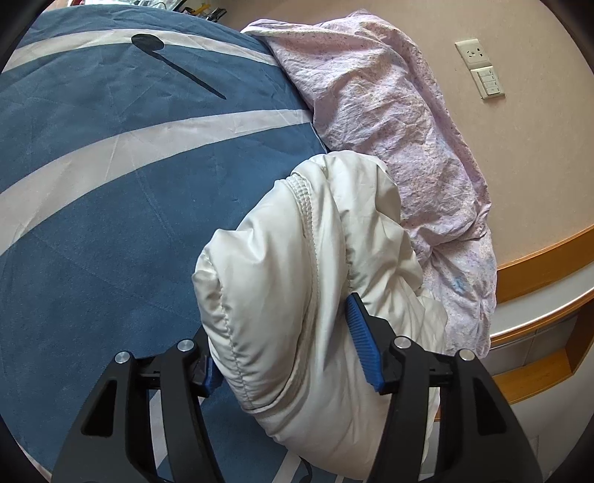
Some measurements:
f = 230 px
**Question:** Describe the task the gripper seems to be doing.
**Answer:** Picking up or folding a puffy white garment

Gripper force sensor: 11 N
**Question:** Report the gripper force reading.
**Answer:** The gripper force sensor reads 11 N.

**Question:** Depth of point (113, 191) from the viewer? Measure in centimetres.
**Answer:** In camera coordinates, point (113, 191) has a depth of 9.3 cm.

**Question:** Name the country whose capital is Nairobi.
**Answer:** Nairobi is the capital of Kenya.

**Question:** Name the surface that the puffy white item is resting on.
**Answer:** A blue and white striped sheet

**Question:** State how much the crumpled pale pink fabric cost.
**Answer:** The photo can't show what the fabric cost, so I can't tell.

